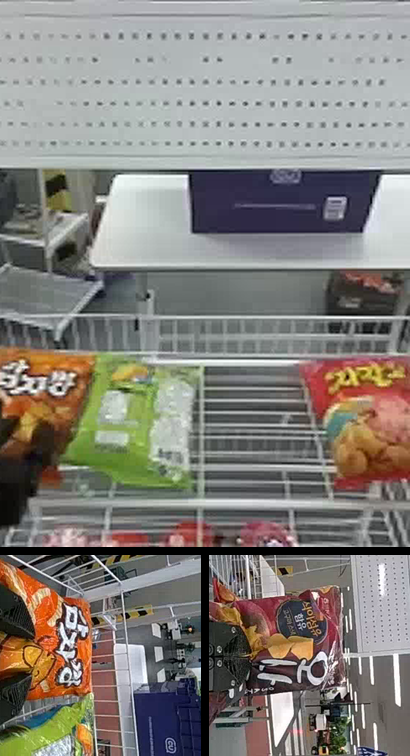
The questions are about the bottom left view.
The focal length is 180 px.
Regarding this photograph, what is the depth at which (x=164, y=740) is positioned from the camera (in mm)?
886

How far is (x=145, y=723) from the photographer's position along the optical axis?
928mm

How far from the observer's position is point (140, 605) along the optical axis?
2014 millimetres

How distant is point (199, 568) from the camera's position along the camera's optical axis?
0.910 ft

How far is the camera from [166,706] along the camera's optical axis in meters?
0.869

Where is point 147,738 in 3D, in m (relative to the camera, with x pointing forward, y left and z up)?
(0.928, -0.240, -0.425)

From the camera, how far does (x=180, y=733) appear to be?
2.781 ft

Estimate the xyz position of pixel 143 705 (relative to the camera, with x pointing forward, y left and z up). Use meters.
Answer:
(0.926, -0.218, -0.253)

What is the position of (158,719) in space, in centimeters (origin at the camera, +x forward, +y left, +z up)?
(89.3, -28.4, -31.3)

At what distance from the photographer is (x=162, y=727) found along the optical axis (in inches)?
34.85

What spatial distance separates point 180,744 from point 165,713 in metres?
0.153

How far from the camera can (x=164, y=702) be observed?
2.859 ft

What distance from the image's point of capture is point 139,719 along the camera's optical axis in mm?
943
